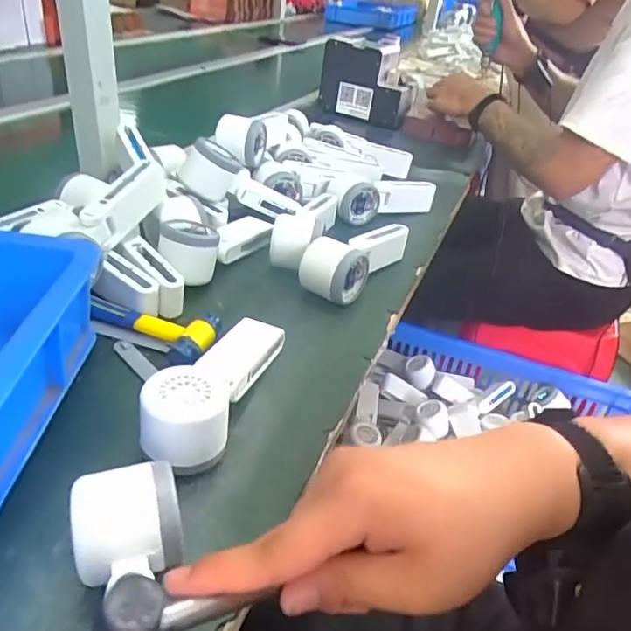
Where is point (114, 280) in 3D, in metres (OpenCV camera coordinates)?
(-0.183, -0.031, 0.495)

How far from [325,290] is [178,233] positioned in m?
0.155

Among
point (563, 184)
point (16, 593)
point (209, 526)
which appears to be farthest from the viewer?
point (563, 184)

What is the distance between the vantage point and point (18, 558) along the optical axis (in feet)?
1.031

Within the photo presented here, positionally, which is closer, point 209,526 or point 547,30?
point 209,526

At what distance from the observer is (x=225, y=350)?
0.432 m

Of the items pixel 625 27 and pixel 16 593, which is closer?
pixel 16 593

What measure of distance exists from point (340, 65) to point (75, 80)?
61.8cm

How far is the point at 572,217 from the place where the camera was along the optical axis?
1053 mm

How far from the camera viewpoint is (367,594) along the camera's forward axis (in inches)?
9.76

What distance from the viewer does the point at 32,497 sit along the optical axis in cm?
34.7

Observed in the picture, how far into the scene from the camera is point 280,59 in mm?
1896

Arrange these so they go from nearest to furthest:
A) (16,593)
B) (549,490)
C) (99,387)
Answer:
(549,490) < (16,593) < (99,387)

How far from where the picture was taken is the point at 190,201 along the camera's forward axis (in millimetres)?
596

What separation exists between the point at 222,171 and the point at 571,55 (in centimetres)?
130.2

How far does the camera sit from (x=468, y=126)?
3.498 ft

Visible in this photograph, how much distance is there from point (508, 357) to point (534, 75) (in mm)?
567

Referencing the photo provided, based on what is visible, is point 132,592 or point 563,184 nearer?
point 132,592

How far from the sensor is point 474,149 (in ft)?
3.591

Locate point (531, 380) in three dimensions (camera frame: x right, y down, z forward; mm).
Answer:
(432, 130, 1087)

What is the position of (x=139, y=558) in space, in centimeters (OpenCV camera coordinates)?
(-9.2, 12.7, 28.5)

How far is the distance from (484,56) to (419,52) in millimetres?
833

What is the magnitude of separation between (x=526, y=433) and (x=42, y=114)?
3.174 feet
